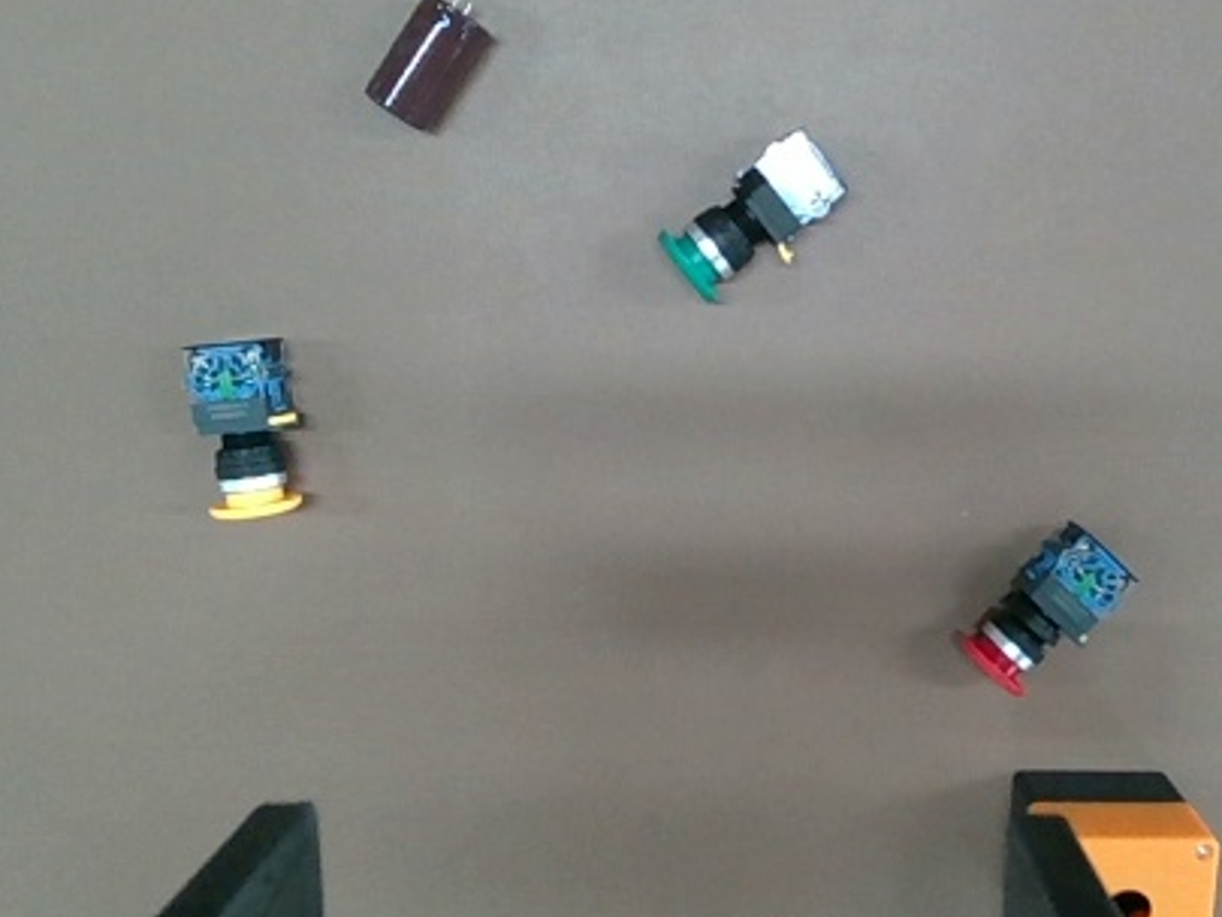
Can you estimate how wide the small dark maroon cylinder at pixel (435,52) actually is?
approximately 3.2 centimetres
